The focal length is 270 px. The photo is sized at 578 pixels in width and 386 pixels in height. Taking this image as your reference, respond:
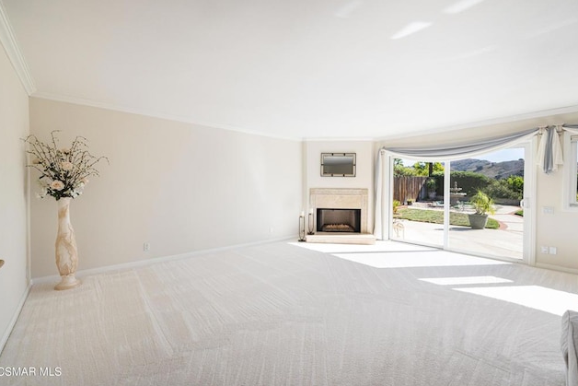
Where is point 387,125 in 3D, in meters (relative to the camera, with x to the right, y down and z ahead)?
(1.87, -1.28, 5.11)

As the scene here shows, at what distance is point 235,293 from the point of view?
3.17 m

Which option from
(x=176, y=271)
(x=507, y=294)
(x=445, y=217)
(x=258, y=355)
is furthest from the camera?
(x=445, y=217)

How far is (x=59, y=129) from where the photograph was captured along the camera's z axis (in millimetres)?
3504

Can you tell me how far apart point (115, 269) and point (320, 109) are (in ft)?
12.6

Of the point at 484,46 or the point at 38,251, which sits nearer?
the point at 484,46

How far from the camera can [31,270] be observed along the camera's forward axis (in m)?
3.34

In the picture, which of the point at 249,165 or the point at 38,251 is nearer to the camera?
the point at 38,251

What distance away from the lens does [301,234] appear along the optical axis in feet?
21.2

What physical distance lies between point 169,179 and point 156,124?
0.89 metres

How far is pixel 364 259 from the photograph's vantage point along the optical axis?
4.66m

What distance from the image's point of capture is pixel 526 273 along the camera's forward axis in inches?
155

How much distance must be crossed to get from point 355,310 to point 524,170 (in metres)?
4.00

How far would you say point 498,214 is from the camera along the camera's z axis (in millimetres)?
4835

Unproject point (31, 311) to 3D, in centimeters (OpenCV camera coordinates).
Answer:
(-255, 118, 266)

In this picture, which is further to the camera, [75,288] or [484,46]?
[75,288]

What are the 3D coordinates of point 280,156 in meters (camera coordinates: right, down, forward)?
(-0.20, -0.84, 6.13)

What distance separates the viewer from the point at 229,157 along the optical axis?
524 cm

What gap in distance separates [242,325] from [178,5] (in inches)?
99.8

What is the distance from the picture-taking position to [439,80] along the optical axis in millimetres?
2936

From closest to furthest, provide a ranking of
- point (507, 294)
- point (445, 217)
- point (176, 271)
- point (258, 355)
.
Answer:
point (258, 355), point (507, 294), point (176, 271), point (445, 217)

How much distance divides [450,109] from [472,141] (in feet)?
4.32

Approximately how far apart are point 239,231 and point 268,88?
3.09 meters
